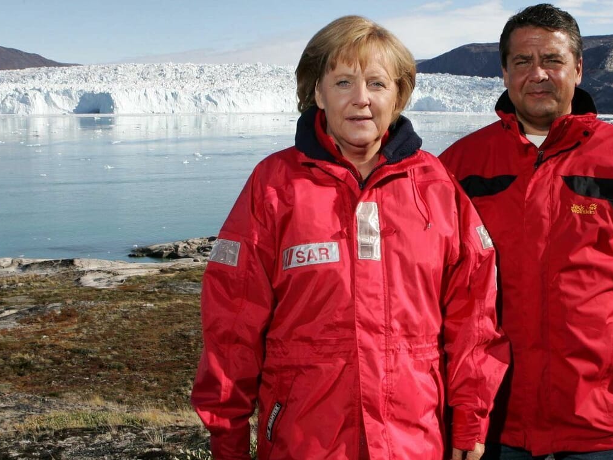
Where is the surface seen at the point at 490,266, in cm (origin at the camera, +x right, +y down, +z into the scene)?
(53, 11, 204)

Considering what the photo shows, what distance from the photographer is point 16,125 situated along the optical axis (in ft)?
208

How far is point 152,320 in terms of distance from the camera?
12.6 m

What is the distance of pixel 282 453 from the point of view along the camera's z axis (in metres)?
1.90

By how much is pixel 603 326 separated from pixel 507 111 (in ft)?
2.61

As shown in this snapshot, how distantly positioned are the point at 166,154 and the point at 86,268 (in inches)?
903

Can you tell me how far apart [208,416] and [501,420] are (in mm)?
977

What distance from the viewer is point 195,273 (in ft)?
57.1

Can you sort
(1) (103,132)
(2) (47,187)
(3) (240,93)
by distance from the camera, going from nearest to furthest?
(2) (47,187)
(1) (103,132)
(3) (240,93)

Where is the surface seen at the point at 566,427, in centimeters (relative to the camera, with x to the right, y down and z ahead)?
(81, 61, 217)

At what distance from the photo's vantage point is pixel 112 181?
30166mm

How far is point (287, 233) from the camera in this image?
194cm

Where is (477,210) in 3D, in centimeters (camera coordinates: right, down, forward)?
(57, -6, 235)

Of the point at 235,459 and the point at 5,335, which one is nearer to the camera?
the point at 235,459

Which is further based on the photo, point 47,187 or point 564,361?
point 47,187

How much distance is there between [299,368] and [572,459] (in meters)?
0.94

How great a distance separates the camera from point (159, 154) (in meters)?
40.6

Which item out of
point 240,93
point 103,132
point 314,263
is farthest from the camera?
point 240,93

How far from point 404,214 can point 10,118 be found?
256 feet

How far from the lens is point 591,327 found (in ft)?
7.07

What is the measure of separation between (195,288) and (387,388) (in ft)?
46.4

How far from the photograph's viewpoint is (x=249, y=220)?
1951 millimetres
